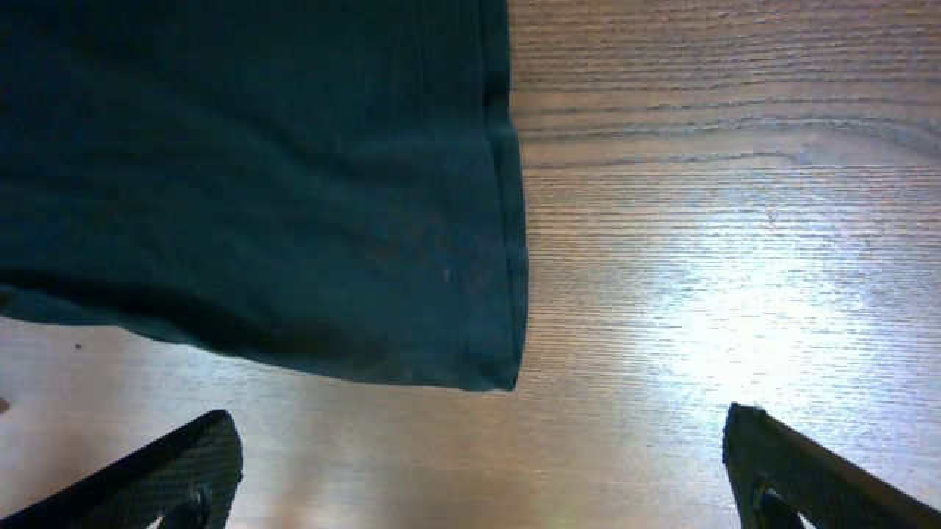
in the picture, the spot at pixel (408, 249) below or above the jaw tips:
above
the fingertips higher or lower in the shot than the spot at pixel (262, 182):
lower
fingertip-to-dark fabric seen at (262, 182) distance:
155 millimeters
